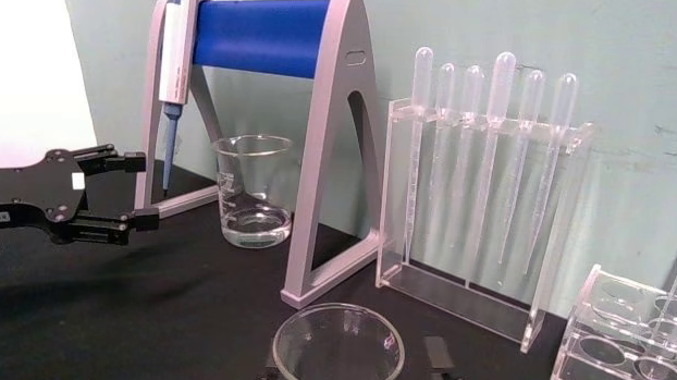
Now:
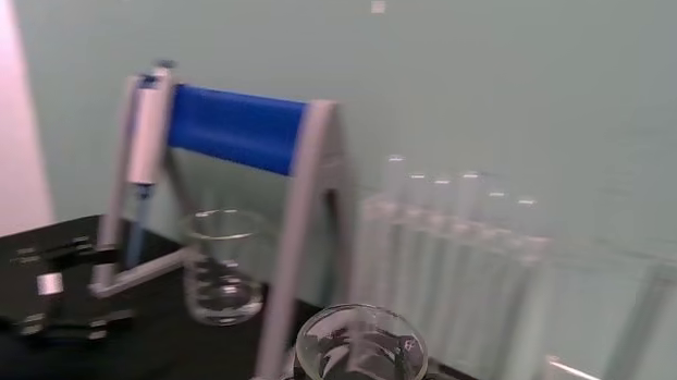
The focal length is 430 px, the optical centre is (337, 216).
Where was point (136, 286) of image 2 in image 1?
[173, 215]
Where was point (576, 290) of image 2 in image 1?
[627, 189]
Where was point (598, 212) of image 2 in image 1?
[655, 96]
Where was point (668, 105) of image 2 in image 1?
out of view
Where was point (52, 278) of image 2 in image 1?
[79, 176]
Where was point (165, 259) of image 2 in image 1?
[201, 192]
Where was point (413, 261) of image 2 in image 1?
[446, 174]
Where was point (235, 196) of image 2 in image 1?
[267, 126]
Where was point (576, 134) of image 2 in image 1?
[631, 4]
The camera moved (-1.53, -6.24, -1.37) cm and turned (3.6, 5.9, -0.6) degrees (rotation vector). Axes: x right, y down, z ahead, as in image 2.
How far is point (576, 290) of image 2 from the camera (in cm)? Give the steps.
In image 1: (627, 189)
Lens distortion: small
Without the rotation = (627, 189) rotated by (-3.6, -5.9, 0.6) degrees = (566, 220)
Shift in y = 220 - 290 = -70 px
Pixels from centre = 220 - 216 = 4 px
Depth = (focal length × move down - pixels from centre × move ahead) / shift = (430 × (-6.24) - 4 × (-1.37)) / (-70) = (-2683.2 - (-5.48)) / (-70) = -2677.72 / (-70) = 38.3 cm
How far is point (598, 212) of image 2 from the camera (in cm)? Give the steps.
In image 1: (655, 96)
Lens distortion: small
Without the rotation = (655, 96) rotated by (-3.6, -5.9, 0.6) degrees = (588, 134)
Shift in y = 134 - 212 = -78 px
Pixels from centre = 134 - 216 = -82 px
Depth = (focal length × move down - pixels from centre × move ahead) / shift = (430 × (-6.24) - (-82) × (-1.37)) / (-78) = (-2683.2 - 112.34) / (-78) = -2795.54 / (-78) = 35.8 cm
